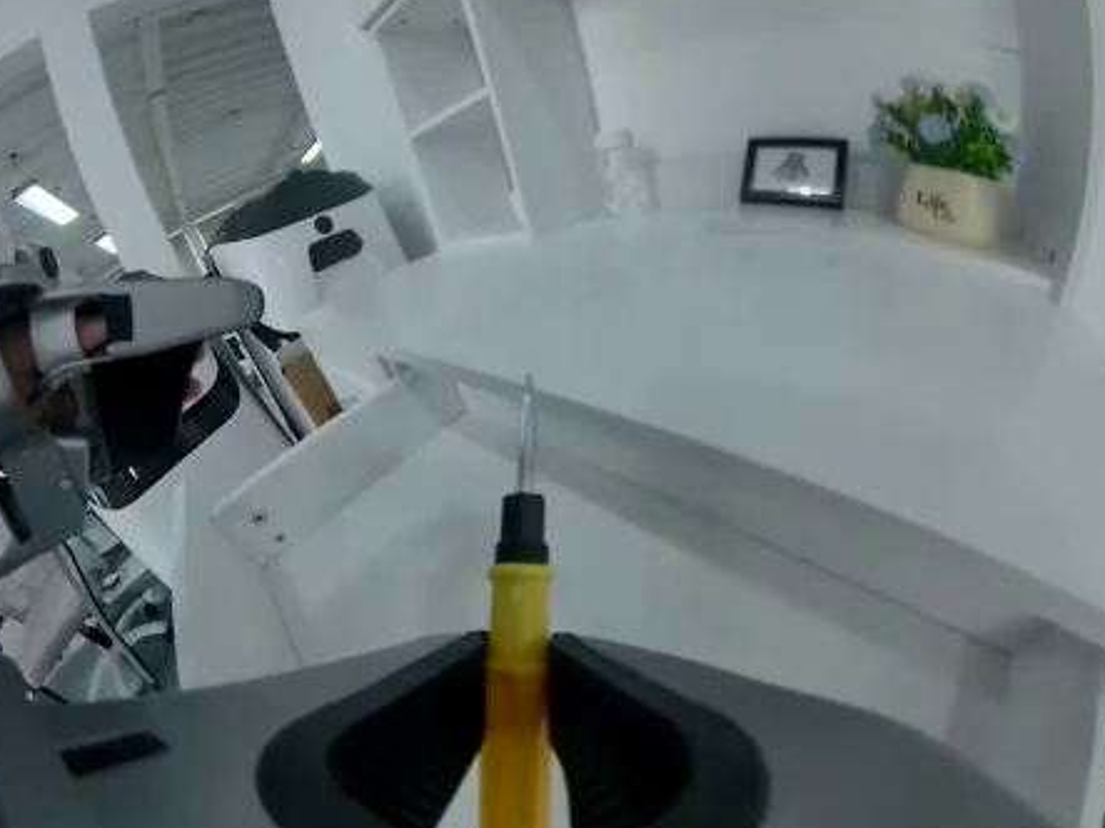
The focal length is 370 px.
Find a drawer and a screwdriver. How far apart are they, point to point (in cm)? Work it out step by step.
Drawer: pixel (340, 460), depth ≈ 35.0 cm
Screwdriver: pixel (515, 736), depth ≈ 9.3 cm
Gap in the image plane ≈ 19.6 cm
Depth gap = 35.0 − 9.3 = 25.7 cm
Distance = √(gap in the image plane² + depth gap²) = √(19.6² + 25.7²) = 32.3 cm
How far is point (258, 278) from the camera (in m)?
0.824
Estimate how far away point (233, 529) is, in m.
0.298
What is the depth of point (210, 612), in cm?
18.5
